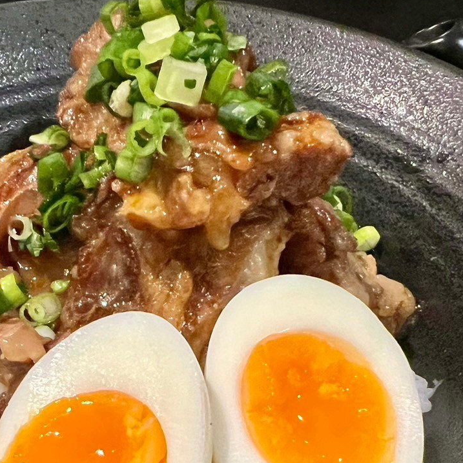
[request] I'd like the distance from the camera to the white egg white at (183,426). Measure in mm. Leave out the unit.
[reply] 152
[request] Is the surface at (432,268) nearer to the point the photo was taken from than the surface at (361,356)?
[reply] no
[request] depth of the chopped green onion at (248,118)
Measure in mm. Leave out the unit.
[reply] 160
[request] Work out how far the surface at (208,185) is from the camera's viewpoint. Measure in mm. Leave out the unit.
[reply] 164
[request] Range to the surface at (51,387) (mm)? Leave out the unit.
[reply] 161
